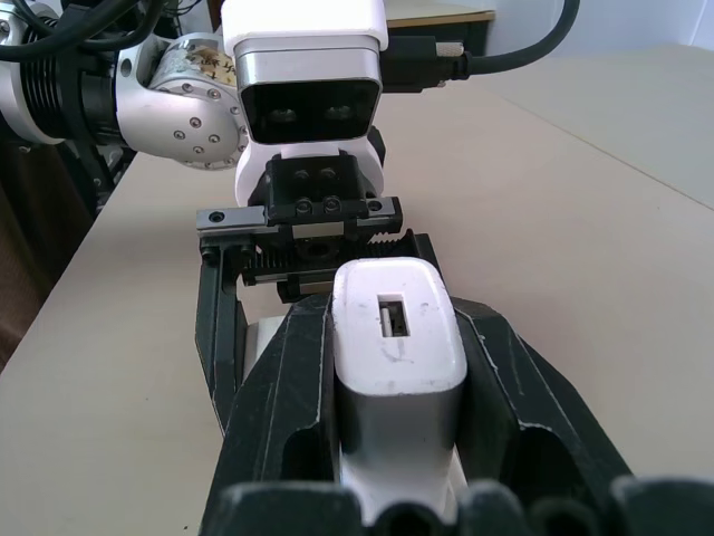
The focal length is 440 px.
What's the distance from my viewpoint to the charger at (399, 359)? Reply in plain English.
Estimated at 7.2 centimeters.

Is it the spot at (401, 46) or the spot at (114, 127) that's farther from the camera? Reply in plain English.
That's the spot at (114, 127).

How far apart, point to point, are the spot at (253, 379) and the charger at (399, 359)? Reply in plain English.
About 2.3 centimeters apart.

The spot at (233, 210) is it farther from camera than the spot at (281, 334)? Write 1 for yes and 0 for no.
1

